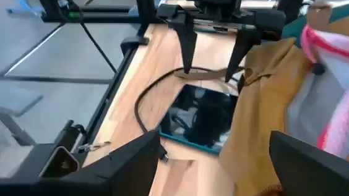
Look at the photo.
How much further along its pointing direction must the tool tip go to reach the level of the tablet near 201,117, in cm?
It's 17.4 centimeters.
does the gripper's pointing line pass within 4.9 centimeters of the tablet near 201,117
nope
